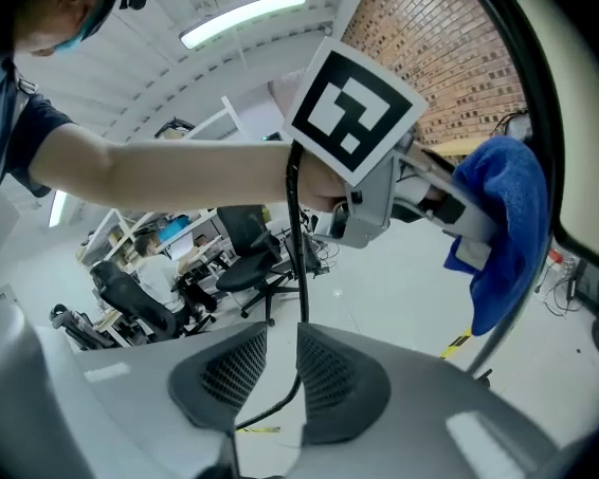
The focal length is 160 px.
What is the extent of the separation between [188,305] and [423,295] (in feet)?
5.80

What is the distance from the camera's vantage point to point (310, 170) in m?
0.14

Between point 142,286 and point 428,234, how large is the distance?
249.5cm

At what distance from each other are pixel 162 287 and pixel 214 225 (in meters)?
1.50

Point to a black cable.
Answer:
(297, 256)

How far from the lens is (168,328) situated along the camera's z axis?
0.90 metres

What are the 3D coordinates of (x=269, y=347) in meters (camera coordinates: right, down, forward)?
(-0.194, 0.737, 0.948)

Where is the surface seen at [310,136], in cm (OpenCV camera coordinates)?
(0.8, -6.8, 9.8)

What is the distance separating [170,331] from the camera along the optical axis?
35.50 inches

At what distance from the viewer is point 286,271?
172.2cm

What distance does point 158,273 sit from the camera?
1.00 m

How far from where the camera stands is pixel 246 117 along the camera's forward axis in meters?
4.84

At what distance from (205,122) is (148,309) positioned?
176.4 centimetres

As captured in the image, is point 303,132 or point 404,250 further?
point 404,250

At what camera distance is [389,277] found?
1.04 m

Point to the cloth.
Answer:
[504, 224]

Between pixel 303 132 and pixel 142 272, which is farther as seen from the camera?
pixel 142 272

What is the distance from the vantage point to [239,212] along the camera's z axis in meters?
1.38

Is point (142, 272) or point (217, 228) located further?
point (217, 228)
